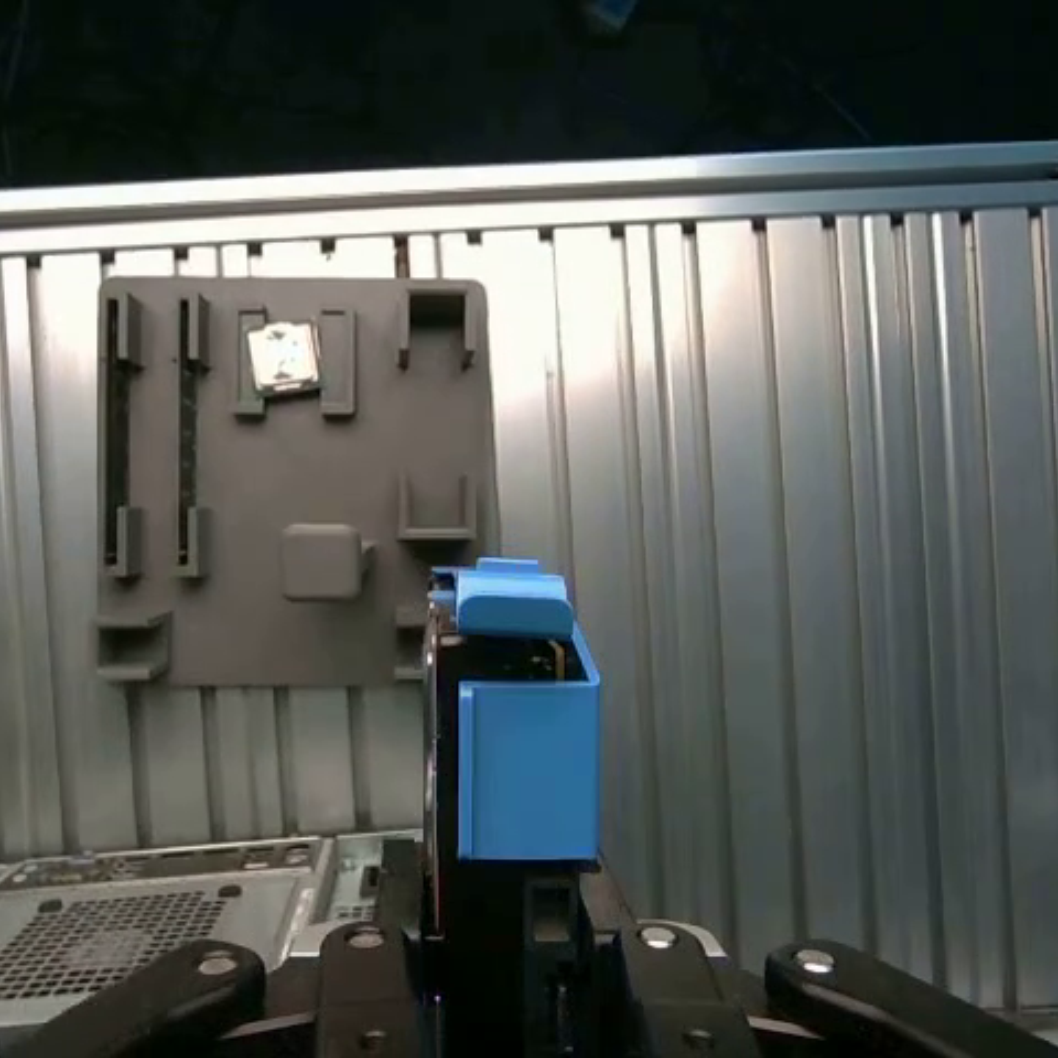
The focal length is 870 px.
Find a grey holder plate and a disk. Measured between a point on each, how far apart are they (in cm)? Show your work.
Grey holder plate: at (298, 483), depth ≈ 46.7 cm
Disk: at (530, 763), depth ≈ 12.1 cm
Difference across the image ≈ 11.1 cm
Depth difference = 46.7 − 12.1 = 34.6 cm
Distance = √(difference across the image² + depth difference²) = √(11.1² + 34.6²) = 36.3 cm
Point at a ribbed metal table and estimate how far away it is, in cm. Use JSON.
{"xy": [845, 549], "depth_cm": 48.6}
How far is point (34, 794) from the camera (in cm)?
47.0
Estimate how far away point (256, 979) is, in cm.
10.2
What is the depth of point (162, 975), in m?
0.100
